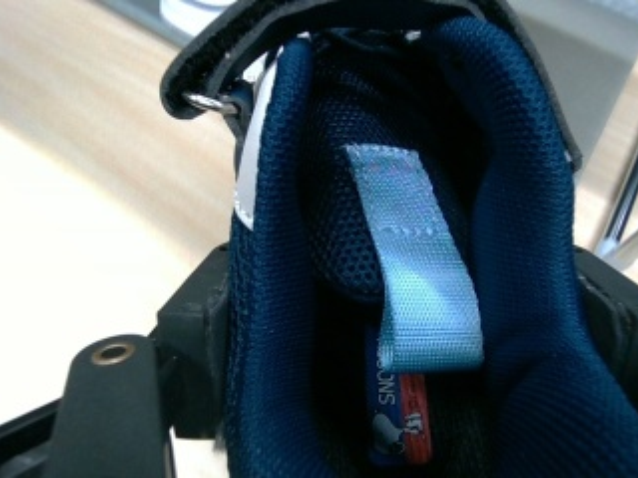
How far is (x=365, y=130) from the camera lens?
0.296 ft

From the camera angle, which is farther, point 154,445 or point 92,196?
point 92,196

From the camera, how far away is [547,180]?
0.07 meters

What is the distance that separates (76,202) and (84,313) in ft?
0.21

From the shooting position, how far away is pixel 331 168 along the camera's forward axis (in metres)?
0.09

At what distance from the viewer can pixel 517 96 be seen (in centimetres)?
7.0

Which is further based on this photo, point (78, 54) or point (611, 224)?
point (78, 54)

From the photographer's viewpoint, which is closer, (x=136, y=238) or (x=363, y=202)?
(x=363, y=202)

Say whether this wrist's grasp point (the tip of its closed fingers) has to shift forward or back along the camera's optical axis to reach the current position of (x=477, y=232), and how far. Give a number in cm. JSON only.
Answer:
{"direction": "back", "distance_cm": 3.2}

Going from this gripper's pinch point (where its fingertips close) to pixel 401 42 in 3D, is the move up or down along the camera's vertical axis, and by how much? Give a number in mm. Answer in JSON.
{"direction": "up", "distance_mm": 48}

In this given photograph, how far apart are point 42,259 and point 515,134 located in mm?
228

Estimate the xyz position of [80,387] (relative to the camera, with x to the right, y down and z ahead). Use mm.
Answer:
(-31, 20, 60)

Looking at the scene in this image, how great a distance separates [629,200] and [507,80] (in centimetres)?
22.8

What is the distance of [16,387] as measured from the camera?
195 mm

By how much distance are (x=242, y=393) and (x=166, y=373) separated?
0.01 metres

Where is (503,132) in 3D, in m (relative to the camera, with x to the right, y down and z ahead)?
(0.032, -0.018, 0.072)

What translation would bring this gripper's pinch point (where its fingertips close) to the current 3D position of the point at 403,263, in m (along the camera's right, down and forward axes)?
(-0.003, -0.002, -0.031)

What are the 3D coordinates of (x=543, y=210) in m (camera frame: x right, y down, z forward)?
(0.037, -0.005, 0.069)

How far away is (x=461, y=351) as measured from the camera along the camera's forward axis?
0.08 meters

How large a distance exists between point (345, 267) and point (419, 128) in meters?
0.04

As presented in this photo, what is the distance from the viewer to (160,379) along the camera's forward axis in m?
0.06

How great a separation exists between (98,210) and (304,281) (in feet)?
0.65

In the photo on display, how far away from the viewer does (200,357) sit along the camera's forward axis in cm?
7.2

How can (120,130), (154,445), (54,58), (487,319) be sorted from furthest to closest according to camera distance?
(54,58) > (120,130) > (487,319) > (154,445)

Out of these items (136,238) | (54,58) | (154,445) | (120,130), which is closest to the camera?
(154,445)

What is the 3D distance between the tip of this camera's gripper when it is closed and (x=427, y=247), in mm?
30

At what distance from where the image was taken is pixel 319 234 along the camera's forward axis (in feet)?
0.28
